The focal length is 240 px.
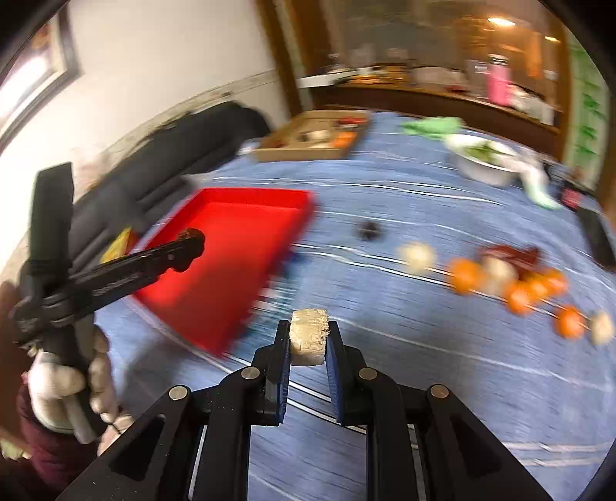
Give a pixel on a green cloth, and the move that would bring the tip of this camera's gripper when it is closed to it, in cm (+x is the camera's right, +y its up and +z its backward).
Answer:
[433,126], offset (31.8, 37.9, -31.5)

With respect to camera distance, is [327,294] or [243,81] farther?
[243,81]

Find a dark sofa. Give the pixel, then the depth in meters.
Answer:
(166, 166), 0.983 meters

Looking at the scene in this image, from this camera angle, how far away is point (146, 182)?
36.97 inches

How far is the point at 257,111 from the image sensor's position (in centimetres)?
119.3

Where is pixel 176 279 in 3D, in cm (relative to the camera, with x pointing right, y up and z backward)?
(-17.9, -1.9, -29.8)

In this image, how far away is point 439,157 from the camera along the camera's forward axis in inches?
15.04

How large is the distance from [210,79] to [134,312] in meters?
1.500

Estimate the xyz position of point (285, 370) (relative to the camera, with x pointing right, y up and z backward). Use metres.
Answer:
(-0.007, -0.038, -0.080)

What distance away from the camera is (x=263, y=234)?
1.035 feet

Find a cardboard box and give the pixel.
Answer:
(312, 141)

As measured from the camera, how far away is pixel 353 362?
8.2cm

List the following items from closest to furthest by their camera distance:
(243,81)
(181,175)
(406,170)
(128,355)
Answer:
1. (128,355)
2. (406,170)
3. (181,175)
4. (243,81)

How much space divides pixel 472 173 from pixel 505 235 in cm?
12.8

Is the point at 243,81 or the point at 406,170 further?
the point at 243,81

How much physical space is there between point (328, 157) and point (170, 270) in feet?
1.092

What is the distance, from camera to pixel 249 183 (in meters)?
0.439

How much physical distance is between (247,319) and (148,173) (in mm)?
1139

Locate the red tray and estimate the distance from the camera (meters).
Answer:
(235, 247), 0.312 meters

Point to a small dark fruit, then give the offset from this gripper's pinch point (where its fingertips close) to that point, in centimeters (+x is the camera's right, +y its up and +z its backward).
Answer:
(369, 230), offset (7.3, 7.7, -13.3)

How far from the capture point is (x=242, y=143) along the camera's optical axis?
1.176 meters

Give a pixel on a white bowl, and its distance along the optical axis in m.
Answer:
[483, 160], 0.279 m

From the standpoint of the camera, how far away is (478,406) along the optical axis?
0.124 m
